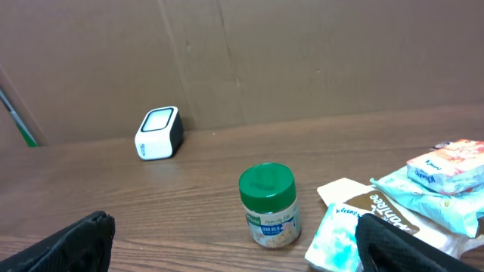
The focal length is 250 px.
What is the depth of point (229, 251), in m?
0.305
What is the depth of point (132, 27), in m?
0.611
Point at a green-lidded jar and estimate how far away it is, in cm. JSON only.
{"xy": [266, 181], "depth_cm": 28.1}
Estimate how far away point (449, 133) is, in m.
0.434
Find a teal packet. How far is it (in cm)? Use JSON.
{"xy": [456, 211], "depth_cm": 21.6}
